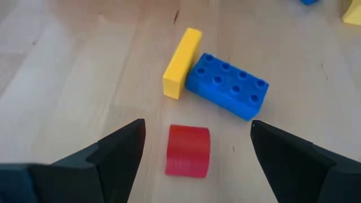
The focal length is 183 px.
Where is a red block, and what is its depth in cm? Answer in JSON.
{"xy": [189, 150], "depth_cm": 13.0}
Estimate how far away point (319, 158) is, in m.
0.06
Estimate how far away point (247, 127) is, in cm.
16.1
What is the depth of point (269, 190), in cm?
13.7
